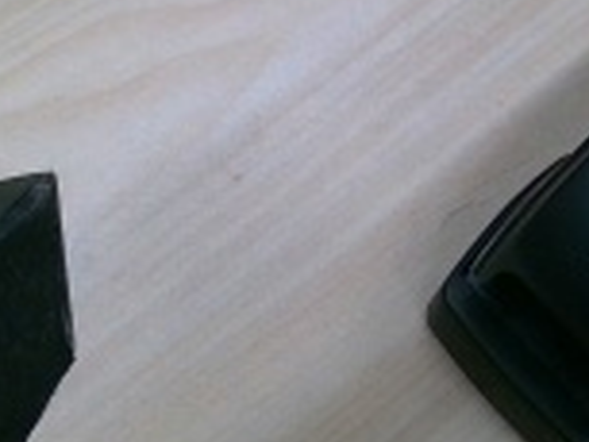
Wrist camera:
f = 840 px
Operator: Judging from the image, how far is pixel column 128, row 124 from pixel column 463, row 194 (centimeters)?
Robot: 8 cm
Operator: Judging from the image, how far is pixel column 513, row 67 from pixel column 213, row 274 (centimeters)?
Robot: 8 cm
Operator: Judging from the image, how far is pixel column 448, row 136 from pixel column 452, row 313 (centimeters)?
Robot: 5 cm
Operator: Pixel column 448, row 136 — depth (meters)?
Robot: 0.19 m
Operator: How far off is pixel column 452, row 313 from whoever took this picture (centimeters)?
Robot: 16 cm
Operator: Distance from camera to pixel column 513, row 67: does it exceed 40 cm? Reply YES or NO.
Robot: NO
